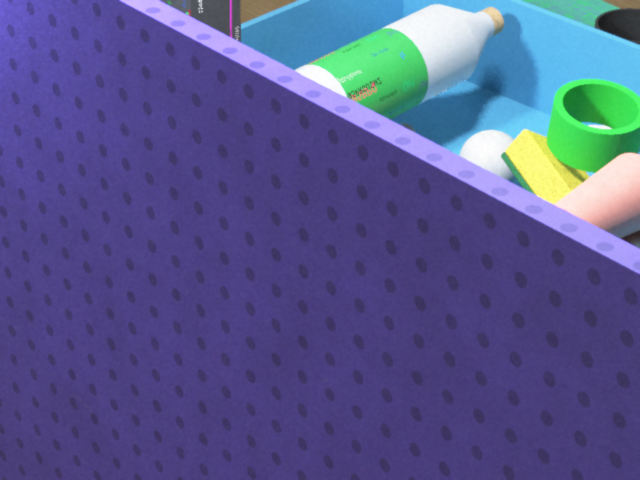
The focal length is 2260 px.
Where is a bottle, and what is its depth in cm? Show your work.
Pixel: (408, 59)
Edges: (389, 25), (425, 100)
Span in the image = √((425 - 389)² + (100 - 25)²) = 83 px
Real span ≈ 8.5 cm
Distance from the camera = focal length × real span / span in the image = 2260 × 8.5 / 83 = 231.4 cm
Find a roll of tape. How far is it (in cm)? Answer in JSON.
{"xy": [593, 108], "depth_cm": 227.8}
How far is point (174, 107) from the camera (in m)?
1.51
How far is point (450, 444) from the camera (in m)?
1.40
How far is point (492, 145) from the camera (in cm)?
228.9
